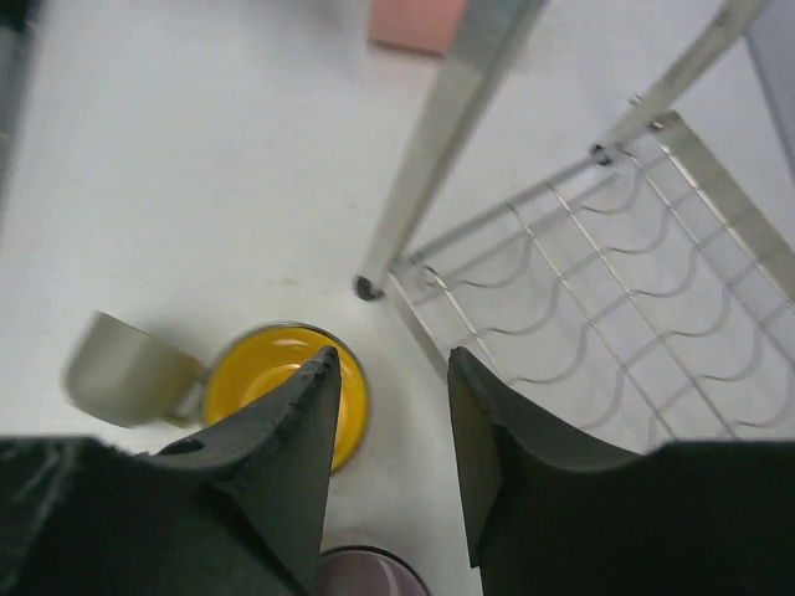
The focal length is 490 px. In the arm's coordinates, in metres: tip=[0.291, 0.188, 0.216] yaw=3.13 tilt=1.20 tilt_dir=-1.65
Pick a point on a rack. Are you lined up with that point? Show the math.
Rack: pixel (622, 291)
Going straight down, the gripper lands at: (354, 401)
Gap right in the image ≈ 0.235 m
Gap up in the image ≈ 0.107 m
Image right, in the arm's axes = (cos(yaw), sin(yaw)) = (cos(3.13), sin(3.13)) = (-1.000, 0.012)
Image up, in the arm's axes = (-sin(yaw), cos(yaw)) = (-0.012, -1.000)
Move = gap right × image right + gap up × image up = 0.235 × (-1.000, 0.012) + 0.107 × (-0.012, -1.000) = (-0.236, -0.104) m
Target = tip + move = (0.291, 0.188) + (-0.236, -0.104) = (0.055, 0.084) m
Distance to move = √((-0.236)² + (-0.104)²) = 0.258 m
Lined up (within 0.02 m)? 0.258 ≥ 0.02, so no
